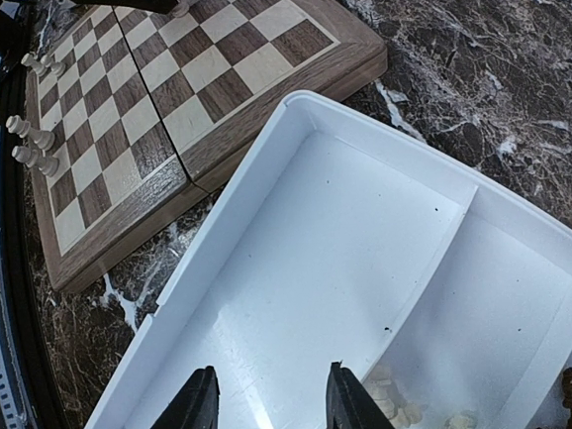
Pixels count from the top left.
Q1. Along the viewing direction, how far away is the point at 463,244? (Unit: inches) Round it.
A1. about 6 inches

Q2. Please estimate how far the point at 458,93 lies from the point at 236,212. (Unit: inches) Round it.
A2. about 6 inches

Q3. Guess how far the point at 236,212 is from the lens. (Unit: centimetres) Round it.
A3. about 18 centimetres

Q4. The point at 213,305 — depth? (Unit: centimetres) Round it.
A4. about 19 centimetres

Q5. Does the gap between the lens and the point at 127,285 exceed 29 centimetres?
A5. no

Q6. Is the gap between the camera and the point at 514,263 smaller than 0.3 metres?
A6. yes

